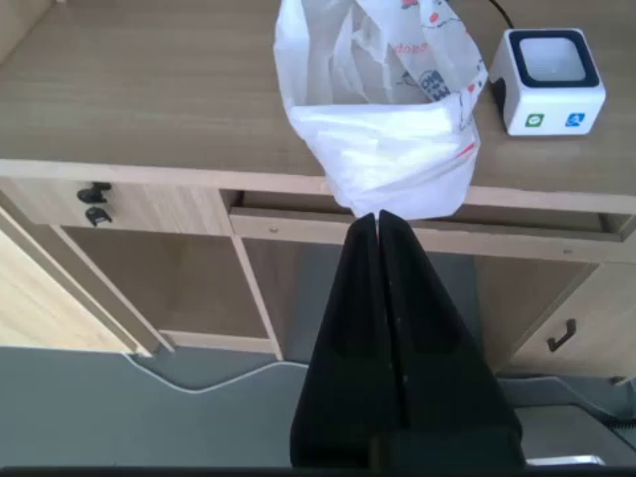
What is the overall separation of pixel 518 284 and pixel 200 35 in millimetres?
681

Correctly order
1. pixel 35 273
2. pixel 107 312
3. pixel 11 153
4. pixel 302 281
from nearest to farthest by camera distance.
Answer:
pixel 11 153, pixel 35 273, pixel 107 312, pixel 302 281

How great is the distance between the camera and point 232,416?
93.9 cm

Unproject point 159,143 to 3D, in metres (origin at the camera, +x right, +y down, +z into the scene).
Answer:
(-0.169, -0.101, 0.469)

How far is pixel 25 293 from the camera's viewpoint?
72.9cm

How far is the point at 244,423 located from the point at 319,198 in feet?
2.053

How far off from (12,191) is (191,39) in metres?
0.291

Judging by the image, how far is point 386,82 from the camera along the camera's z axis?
0.507 metres

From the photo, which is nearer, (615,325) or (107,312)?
(615,325)

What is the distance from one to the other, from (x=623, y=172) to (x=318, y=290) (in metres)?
0.765

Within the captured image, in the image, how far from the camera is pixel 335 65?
51.0 cm

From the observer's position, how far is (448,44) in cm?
42.9

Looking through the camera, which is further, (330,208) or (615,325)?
(615,325)

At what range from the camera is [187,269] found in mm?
1023

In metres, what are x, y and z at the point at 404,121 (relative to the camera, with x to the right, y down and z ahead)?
(0.070, -0.096, 0.352)

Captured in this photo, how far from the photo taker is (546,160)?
0.448 m

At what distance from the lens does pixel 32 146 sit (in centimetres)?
46.9

